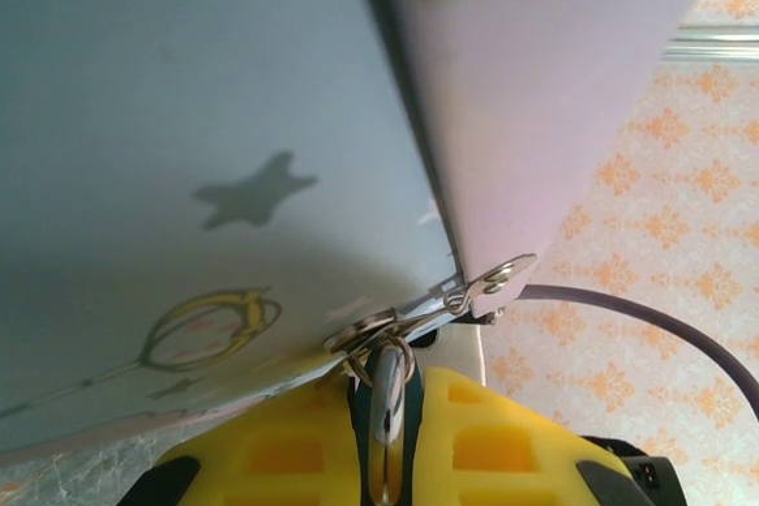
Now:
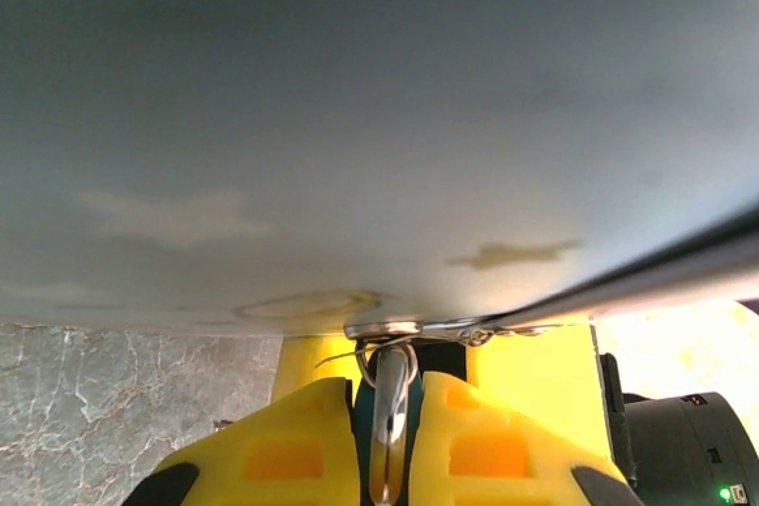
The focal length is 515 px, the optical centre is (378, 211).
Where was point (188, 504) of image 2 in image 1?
on the gripper
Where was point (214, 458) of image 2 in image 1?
on the gripper
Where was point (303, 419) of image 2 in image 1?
on the gripper
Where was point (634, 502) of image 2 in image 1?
on the gripper
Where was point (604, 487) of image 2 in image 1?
on the gripper
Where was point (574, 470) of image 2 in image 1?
on the gripper
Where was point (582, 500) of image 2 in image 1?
on the gripper
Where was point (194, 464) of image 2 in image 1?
on the gripper
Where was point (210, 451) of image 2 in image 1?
on the gripper
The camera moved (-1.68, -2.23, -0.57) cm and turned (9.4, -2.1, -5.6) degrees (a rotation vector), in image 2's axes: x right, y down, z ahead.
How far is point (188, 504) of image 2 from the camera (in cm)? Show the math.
Match in image 1: it moves with the camera, so can't triangulate
Estimated depth ≈ 5.4 cm
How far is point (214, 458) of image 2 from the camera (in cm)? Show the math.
Match in image 1: it moves with the camera, so can't triangulate
Estimated depth ≈ 6.3 cm
